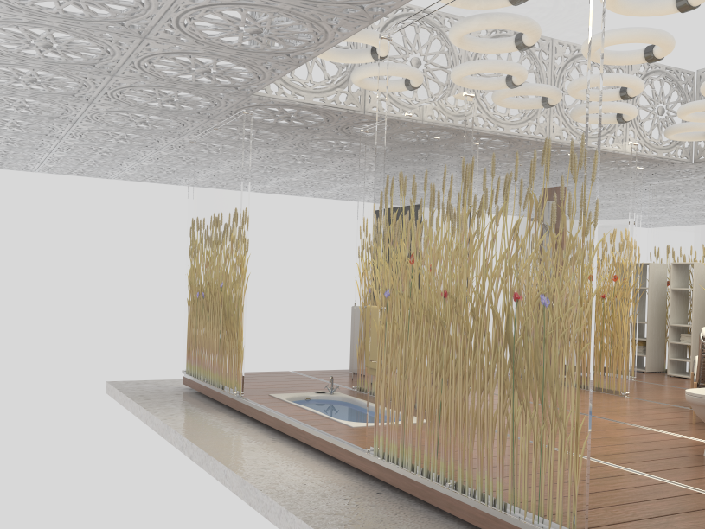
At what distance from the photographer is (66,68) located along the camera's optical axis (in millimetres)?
6563

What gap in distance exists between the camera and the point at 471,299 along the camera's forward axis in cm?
382

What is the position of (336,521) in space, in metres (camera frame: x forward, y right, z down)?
(3.89, -0.08, 1.32)

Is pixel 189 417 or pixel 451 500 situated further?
pixel 189 417

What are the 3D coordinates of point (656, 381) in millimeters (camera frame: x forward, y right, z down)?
(9187, 3686, 1419)

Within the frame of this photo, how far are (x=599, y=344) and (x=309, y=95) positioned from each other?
13.0 feet

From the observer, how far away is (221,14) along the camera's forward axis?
511 centimetres

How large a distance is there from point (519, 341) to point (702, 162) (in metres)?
7.75

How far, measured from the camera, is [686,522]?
137 inches

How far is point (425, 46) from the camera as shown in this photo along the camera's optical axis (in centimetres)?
431

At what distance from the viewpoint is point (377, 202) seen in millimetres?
4716

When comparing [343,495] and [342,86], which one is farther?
[342,86]

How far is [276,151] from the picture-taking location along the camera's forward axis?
10341 mm

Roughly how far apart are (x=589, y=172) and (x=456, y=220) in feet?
2.89

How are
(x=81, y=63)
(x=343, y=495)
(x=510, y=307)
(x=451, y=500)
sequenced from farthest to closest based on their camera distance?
(x=81, y=63) → (x=343, y=495) → (x=451, y=500) → (x=510, y=307)

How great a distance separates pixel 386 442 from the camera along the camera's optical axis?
14.8 feet

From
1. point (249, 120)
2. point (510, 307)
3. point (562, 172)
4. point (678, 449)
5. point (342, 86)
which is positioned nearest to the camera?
point (562, 172)

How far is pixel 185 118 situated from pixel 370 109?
207 cm

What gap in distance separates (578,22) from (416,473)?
8.01 ft

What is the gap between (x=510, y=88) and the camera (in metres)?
3.62

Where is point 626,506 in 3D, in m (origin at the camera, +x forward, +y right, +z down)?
(3.73, 1.35, 1.19)

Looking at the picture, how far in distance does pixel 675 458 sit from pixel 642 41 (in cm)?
316

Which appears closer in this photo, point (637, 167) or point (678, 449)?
point (678, 449)
